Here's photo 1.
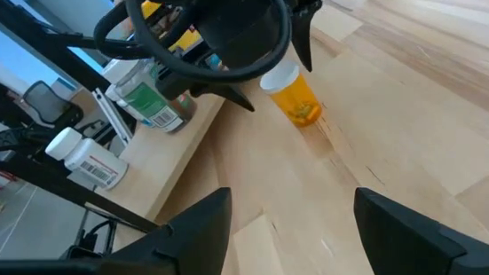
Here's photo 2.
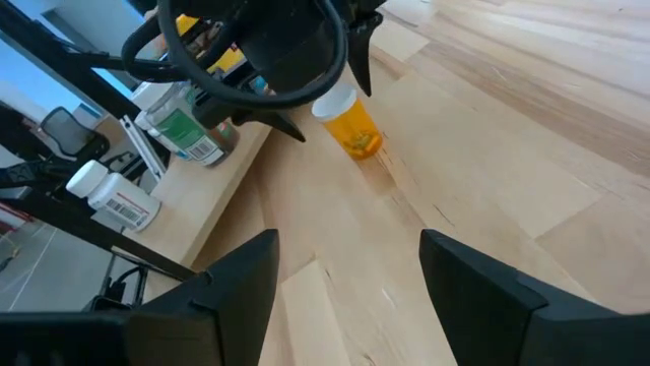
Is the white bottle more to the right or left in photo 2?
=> left
